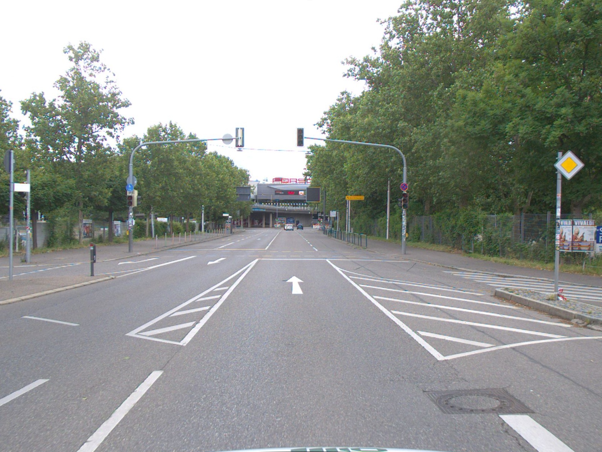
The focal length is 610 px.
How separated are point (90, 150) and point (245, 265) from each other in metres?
17.4

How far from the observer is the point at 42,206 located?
3031cm

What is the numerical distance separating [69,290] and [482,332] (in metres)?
9.88

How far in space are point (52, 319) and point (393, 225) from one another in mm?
48864

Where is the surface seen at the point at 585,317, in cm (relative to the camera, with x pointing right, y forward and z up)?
(482, 1024, -148)

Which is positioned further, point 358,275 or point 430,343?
point 358,275

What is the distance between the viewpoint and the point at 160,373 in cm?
641

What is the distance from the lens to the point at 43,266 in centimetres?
2309

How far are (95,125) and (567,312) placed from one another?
32.8m

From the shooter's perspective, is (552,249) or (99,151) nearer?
(552,249)

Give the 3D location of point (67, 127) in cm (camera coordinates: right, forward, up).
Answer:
(-1318, 3437, 531)

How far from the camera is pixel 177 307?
38.0 feet

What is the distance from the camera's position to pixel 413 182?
39.1 metres

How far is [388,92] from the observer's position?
44.9 metres

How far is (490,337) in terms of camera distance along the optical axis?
8.72 metres

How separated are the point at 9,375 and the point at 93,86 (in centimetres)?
3185

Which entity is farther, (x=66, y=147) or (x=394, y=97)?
(x=394, y=97)

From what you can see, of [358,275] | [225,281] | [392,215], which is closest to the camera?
[225,281]

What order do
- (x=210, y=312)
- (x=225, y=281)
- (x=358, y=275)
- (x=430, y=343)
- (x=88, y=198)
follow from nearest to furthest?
1. (x=430, y=343)
2. (x=210, y=312)
3. (x=225, y=281)
4. (x=358, y=275)
5. (x=88, y=198)

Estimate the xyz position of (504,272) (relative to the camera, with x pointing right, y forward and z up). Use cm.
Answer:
(728, 2168, -159)

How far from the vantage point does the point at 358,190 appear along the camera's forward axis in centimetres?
6053

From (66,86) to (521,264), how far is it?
85.7 feet

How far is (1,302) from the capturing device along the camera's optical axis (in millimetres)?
11876
